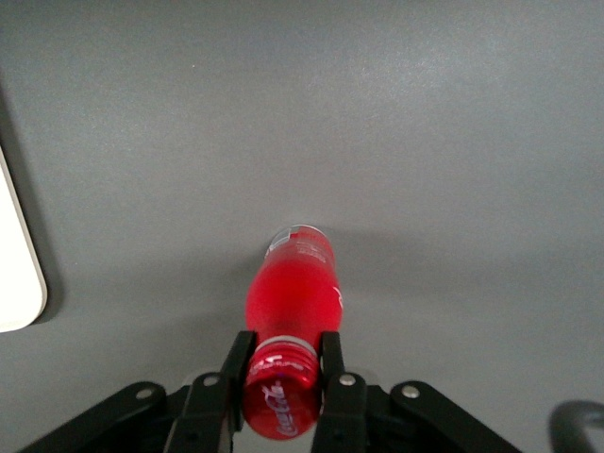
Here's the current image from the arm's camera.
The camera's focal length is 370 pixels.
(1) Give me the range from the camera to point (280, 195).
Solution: About 28.3 centimetres
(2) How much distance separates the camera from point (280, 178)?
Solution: About 28.1 centimetres
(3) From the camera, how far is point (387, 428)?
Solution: About 9.6 centimetres
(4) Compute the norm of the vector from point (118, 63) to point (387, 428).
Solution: About 29.3 centimetres
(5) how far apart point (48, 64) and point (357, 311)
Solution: About 30.3 centimetres
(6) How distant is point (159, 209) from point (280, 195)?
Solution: About 9.7 centimetres
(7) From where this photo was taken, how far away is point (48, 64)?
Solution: About 26.7 centimetres
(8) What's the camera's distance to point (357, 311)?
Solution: About 29.9 centimetres
